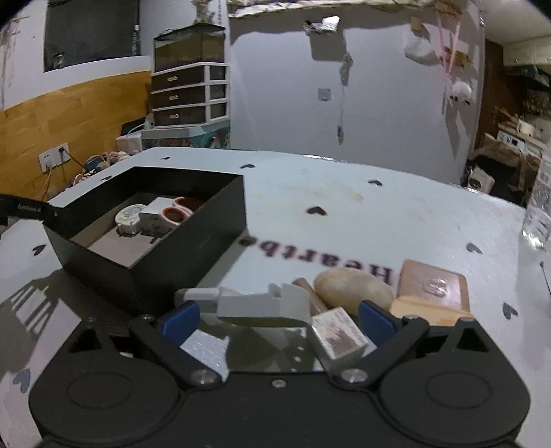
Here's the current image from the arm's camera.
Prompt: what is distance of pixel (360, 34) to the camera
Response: about 74.5 cm

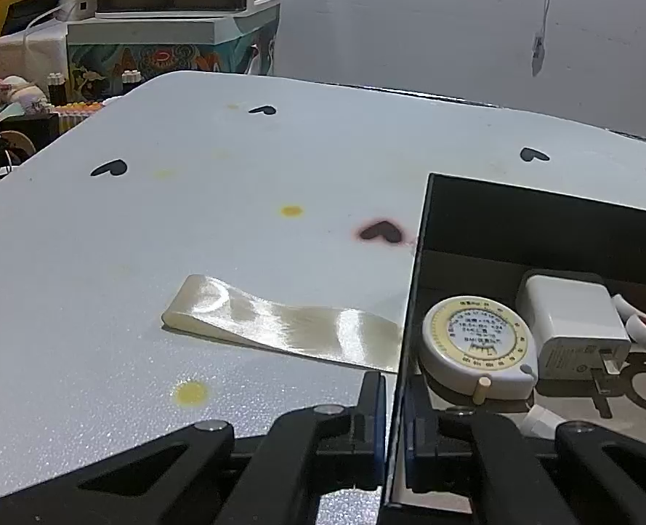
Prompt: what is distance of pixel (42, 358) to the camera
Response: about 23.5 cm

